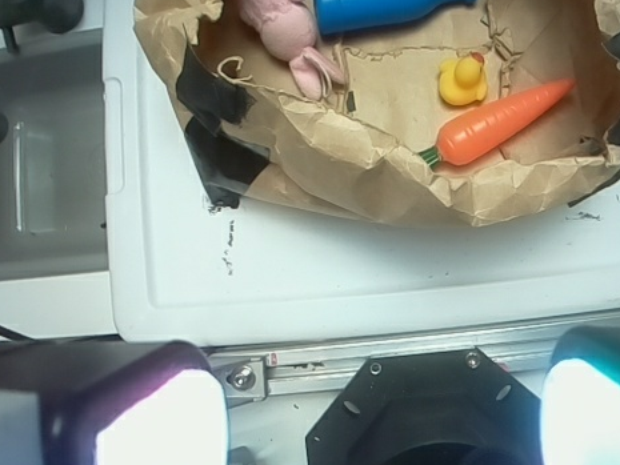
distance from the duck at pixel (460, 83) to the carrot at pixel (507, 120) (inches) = 1.5
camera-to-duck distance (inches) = 11.2
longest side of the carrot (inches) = 3.9
